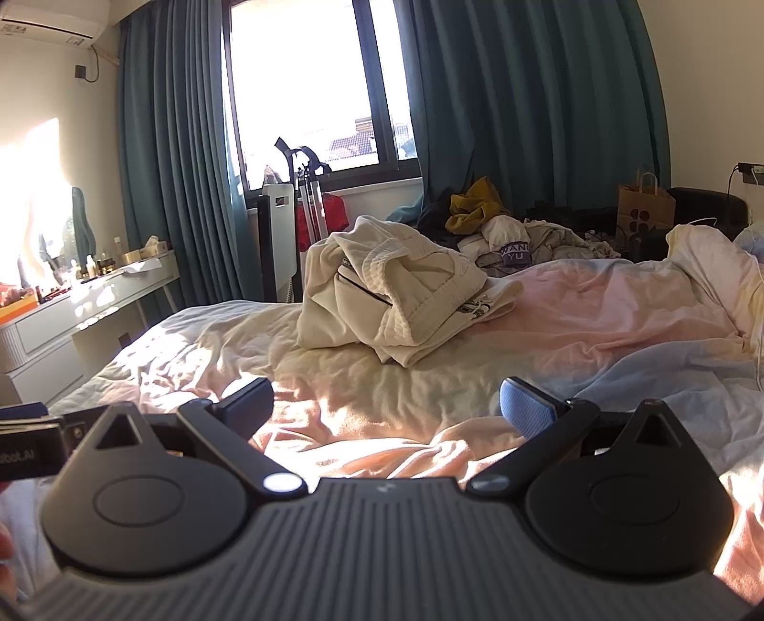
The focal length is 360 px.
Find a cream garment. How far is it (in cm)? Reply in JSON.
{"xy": [383, 287], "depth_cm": 46.9}
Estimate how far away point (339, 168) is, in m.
1.815
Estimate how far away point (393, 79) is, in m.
1.630
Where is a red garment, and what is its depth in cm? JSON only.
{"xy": [335, 214], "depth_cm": 164.0}
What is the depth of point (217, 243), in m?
1.755
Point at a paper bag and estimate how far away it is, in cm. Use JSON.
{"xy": [645, 208], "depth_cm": 125.6}
